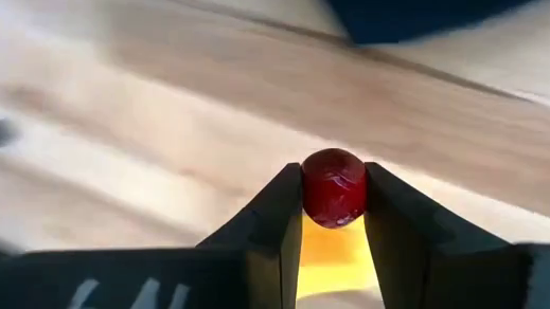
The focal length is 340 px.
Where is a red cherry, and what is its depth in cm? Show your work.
Pixel: (333, 169)
Opposite edges: (332, 148), (336, 226)
Size in the image = √((336 − 332)² + (226 − 148)²) = 78 px
True size ≈ 2.2 cm
Distance = focal length × true size ÷ size in the image = 340 × 2.2 ÷ 78 = 9.6 cm
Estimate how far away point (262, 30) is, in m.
0.130
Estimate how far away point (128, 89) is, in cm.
15.7
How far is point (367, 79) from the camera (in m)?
0.130
